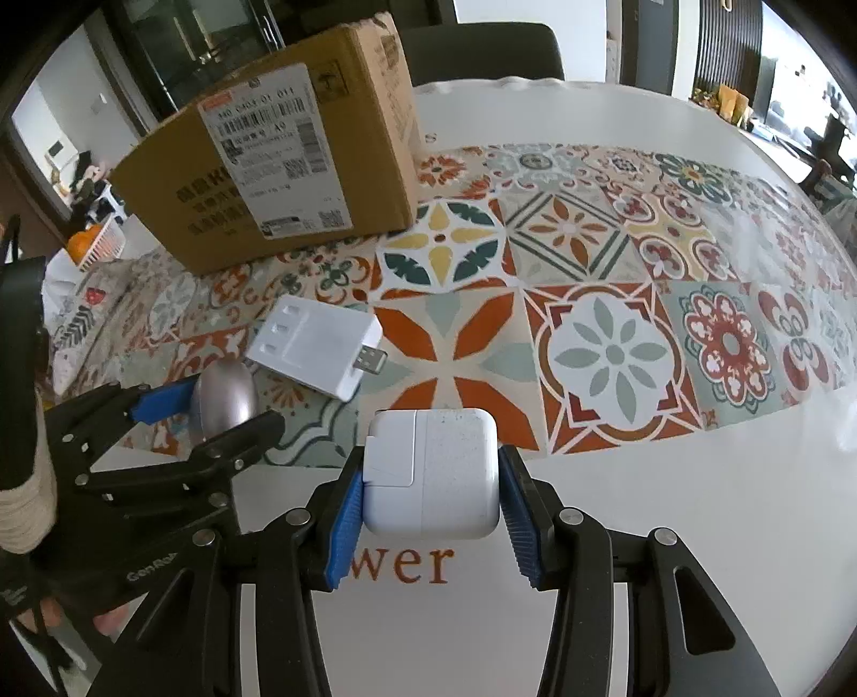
Considering only the white charger cube at (431, 472) and the flat white adapter, is the white charger cube at (431, 472) in the foreground or the background?
The foreground

Would a camera move just long enough to touch the white charger cube at (431, 472) be too short to touch the flat white adapter?
Yes

